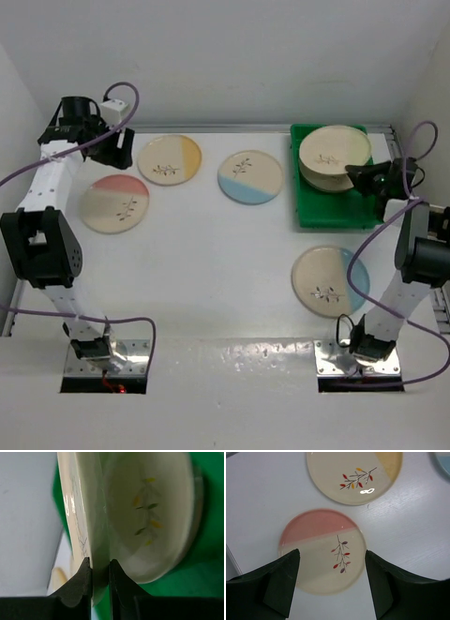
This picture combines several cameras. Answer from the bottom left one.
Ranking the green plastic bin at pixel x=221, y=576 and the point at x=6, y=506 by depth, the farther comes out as the point at x=6, y=506.
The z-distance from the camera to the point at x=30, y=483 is 435 mm.
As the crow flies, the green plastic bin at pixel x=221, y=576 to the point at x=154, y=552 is 64 mm.
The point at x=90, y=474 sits 107 mm from the camera.
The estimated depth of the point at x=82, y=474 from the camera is 106 mm.
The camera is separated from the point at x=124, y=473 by 222 mm.
